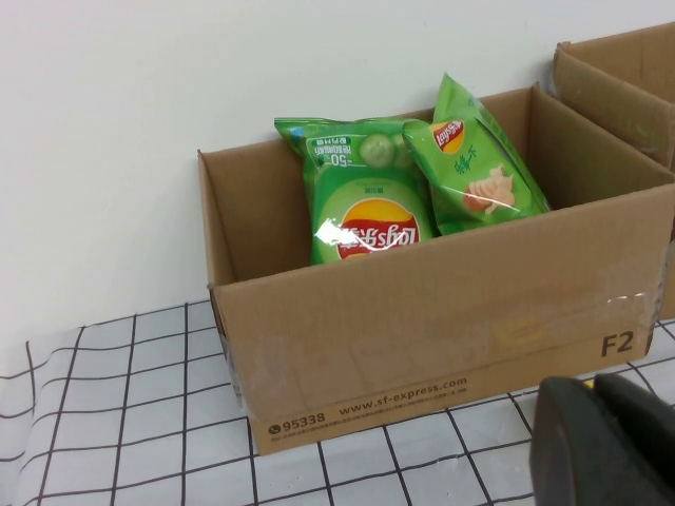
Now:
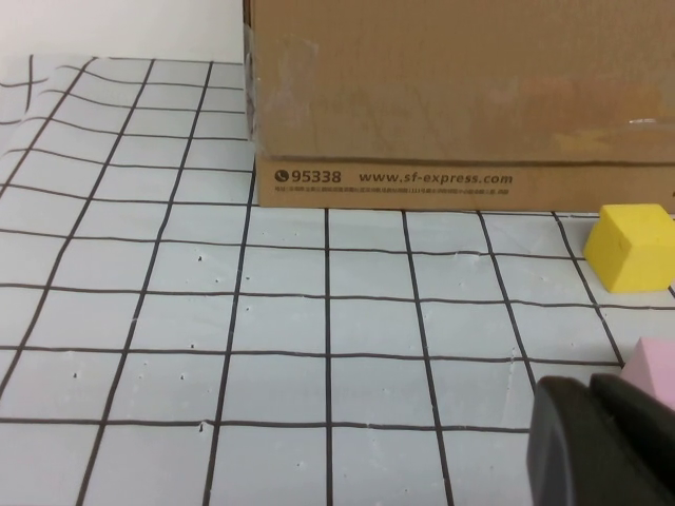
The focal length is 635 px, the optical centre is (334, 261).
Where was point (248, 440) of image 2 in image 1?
out of view
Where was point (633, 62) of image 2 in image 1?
[533, 282]
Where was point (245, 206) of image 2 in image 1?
[248, 458]
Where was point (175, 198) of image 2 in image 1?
[186, 467]
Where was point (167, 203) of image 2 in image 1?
[180, 475]
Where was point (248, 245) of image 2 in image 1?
[260, 502]
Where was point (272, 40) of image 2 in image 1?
[245, 344]
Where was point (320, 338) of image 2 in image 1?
out of view
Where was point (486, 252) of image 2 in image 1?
[462, 452]
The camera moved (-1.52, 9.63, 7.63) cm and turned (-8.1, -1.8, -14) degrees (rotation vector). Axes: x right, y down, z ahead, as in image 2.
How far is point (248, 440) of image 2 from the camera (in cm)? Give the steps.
Same point in image 1: out of view, so can't triangulate
Depth: about 28.1 cm
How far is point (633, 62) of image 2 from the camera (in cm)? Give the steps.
Same point in image 1: (533, 282)
Lens distortion: small
Without the rotation = (533, 282) rotated by (8.1, 1.8, 14) degrees = (555, 243)
Disparity in y = 243 - 62 = 181 px
Pixels from centre = 243 - 261 = -18 px
Depth = (focal length * move down - pixels from centre * move ahead) / disparity = (635 * 9.63 - (-18) * 7.63) / 181 = (6115.05 - (-137.34)) / 181 = 6252.39 / 181 = 34.5 cm
